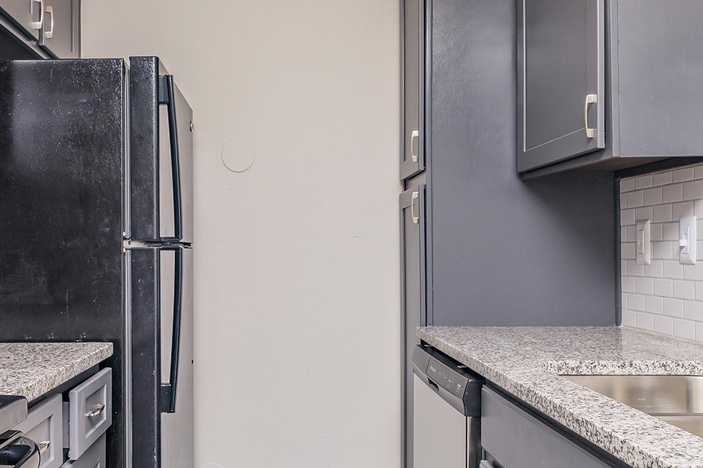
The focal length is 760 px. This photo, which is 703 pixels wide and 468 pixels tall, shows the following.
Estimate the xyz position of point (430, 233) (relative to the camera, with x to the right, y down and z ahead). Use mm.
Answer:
(250, 1, 2513)

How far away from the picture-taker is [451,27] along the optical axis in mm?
2546

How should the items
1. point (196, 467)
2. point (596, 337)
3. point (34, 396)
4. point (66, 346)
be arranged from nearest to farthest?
point (34, 396) < point (66, 346) < point (596, 337) < point (196, 467)

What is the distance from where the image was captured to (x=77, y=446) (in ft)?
5.41

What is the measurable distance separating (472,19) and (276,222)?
1.01m

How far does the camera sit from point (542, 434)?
1.38 metres

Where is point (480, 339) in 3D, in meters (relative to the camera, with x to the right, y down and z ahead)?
(0.35, 0.29, 2.13)

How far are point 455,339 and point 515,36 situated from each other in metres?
1.06

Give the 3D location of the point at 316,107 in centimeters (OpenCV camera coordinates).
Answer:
(-14, -48, 293)

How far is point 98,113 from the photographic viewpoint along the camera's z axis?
196 centimetres

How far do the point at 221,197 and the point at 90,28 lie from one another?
0.84m

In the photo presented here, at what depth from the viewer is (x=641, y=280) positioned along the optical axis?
2405mm

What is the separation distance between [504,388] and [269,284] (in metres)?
1.46

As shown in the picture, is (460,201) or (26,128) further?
(460,201)

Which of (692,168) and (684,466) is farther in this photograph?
(692,168)

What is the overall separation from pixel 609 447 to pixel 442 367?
101 centimetres

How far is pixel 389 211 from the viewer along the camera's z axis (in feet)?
9.68

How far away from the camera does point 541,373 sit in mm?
1596

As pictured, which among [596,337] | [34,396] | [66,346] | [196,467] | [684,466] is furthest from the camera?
[196,467]

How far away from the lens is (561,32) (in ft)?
7.26

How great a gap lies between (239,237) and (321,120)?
0.55 metres

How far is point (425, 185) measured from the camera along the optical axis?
2.52 m
